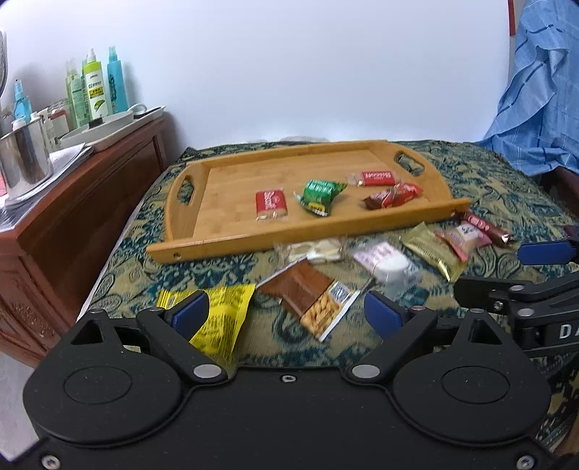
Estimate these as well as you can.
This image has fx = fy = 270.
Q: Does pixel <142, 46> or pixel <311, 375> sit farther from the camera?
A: That would be pixel <142, 46>.
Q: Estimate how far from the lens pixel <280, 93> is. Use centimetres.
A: Approximately 59.8 centimeters.
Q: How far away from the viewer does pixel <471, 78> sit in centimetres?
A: Approximately 55.7 centimeters.
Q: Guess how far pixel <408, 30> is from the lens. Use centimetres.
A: Close to 49.9 centimeters.
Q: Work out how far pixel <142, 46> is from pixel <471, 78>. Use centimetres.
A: Estimated: 90.3 centimeters.
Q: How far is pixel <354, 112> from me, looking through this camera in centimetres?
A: Looks like 63.0 centimeters.
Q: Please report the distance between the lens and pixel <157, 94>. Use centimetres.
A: Its depth is about 57.1 centimeters.
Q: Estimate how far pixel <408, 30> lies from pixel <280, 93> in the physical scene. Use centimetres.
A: It's about 38.1 centimeters.
